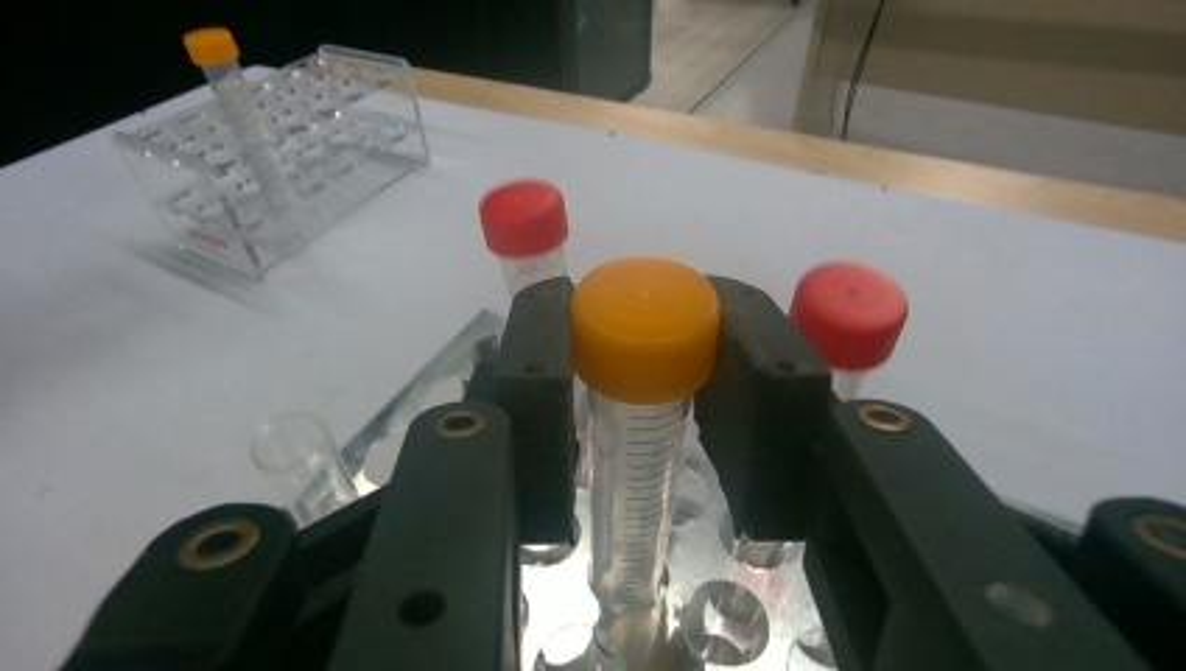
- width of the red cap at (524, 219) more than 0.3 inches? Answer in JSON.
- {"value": true}
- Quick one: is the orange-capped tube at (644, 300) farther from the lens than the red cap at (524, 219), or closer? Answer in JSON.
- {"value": "closer"}
